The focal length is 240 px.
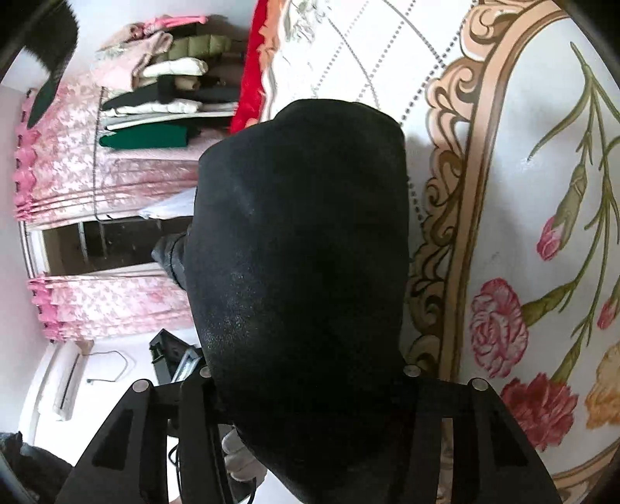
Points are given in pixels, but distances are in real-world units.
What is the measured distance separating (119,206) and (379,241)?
195.5 cm

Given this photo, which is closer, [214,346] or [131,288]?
[214,346]

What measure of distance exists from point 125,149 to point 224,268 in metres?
1.495

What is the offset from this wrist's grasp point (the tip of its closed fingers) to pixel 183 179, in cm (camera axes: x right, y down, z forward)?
(-87.9, -60.3, 136.9)

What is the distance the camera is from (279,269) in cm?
7.2

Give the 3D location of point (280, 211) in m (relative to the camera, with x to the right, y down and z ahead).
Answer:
(-0.008, -0.015, 0.073)

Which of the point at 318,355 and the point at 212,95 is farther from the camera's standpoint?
the point at 212,95

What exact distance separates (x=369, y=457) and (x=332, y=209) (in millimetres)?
90

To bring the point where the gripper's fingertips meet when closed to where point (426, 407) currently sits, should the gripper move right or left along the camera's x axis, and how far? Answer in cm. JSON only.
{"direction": "right", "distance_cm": 3.8}

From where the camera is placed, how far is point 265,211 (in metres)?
0.074

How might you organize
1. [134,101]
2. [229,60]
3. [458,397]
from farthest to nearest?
[229,60] → [134,101] → [458,397]

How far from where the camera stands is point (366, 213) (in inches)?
3.07

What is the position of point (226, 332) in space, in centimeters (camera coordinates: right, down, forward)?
(-2.7, 2.4, 7.5)

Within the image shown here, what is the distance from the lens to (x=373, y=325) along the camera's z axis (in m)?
0.077

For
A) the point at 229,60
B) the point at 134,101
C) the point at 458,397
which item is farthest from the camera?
the point at 229,60

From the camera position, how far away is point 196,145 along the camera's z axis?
1324 mm

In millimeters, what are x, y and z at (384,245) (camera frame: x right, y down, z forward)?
(27, -4, 81)

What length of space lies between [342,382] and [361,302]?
2.8cm

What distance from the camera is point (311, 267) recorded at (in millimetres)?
73

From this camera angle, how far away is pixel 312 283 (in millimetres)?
73

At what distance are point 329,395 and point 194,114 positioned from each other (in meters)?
1.531

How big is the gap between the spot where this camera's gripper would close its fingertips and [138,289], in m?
1.991

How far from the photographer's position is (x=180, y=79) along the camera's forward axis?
954mm

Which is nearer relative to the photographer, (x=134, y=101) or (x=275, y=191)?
(x=275, y=191)

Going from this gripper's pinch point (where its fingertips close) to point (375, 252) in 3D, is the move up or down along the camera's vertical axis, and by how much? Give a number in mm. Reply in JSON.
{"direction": "up", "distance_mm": 39}

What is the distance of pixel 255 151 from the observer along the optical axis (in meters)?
0.076
